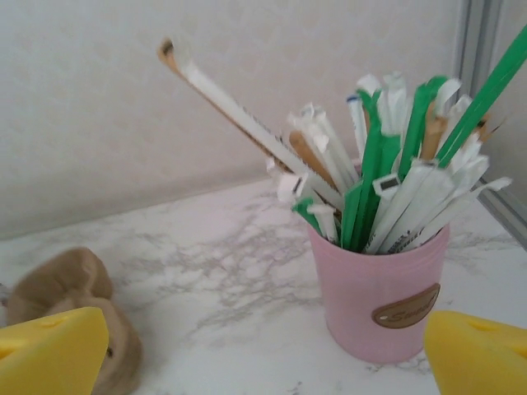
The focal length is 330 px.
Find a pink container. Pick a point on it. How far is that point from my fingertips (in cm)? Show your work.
Where the fingertips would meet: at (265, 325), depth ~ 9.3 cm
Pink container: at (380, 329), depth ~ 26.1 cm
Ahead = object depth - fingertip depth = 26.1 - 9.3 = 16.8 cm
Right of the fingertips ~ 9.4 cm
Down from the fingertips ~ 6.9 cm
Total distance = sqrt(ahead**2 + right**2 + down**2) = sqrt(16.8**2 + 9.4**2 + 6.9**2) = 20.5 cm
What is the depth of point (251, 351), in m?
0.339
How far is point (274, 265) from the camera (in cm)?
42.1
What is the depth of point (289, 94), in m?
0.503
